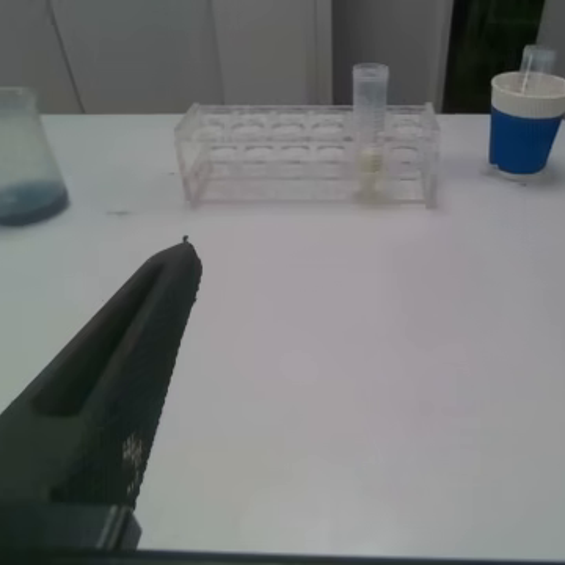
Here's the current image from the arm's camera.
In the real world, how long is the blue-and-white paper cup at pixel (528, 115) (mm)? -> I make the blue-and-white paper cup at pixel (528, 115) about 91 mm.
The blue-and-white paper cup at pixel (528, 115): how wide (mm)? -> I'd say 62 mm.
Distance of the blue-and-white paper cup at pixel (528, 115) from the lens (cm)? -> Roughly 48.0 cm.
